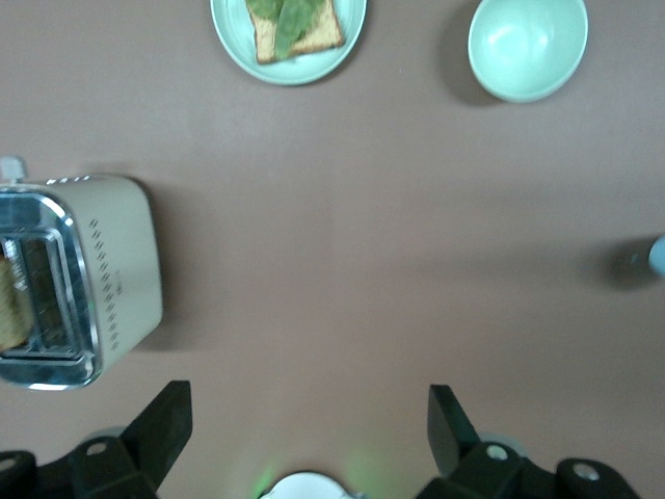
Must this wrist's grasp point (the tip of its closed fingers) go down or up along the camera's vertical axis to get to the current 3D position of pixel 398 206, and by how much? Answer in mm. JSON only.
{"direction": "up", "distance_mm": 131}

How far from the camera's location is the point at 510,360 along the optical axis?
631mm

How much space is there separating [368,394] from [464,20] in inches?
22.29

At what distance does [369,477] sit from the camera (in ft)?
2.330

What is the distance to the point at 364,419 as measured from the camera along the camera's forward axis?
67.9 centimetres

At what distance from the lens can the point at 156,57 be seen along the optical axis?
55.4 centimetres

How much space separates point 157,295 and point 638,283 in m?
0.715

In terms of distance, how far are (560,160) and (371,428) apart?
1.676 ft

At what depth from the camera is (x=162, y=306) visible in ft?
2.134

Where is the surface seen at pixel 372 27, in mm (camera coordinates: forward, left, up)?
(525, -48, 297)

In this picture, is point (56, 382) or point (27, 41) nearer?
point (56, 382)

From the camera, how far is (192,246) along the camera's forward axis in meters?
0.622

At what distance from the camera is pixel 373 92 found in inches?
21.48

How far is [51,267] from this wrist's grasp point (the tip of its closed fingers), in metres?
0.430

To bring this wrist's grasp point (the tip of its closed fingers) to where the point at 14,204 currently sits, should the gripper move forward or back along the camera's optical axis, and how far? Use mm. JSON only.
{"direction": "forward", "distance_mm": 269}

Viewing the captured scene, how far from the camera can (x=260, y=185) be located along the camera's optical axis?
0.590 metres

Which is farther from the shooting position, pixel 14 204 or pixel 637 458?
pixel 637 458

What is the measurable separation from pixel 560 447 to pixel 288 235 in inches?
22.47

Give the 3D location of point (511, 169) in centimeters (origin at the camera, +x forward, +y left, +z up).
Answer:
(55.8, -24.5, 11.7)

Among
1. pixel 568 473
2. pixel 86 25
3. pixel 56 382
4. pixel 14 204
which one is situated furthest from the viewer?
pixel 86 25

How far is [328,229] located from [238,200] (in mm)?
141

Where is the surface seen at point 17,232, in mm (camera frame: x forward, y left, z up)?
(437, 349, 24)

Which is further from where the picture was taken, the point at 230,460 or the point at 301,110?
the point at 230,460

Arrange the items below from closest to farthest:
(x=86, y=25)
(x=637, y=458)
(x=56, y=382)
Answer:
1. (x=56, y=382)
2. (x=86, y=25)
3. (x=637, y=458)

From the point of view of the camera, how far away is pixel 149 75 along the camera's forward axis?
1.839 ft

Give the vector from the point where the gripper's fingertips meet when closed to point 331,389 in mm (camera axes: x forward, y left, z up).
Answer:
(504, -4, -163)

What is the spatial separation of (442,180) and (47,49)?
58.5 centimetres
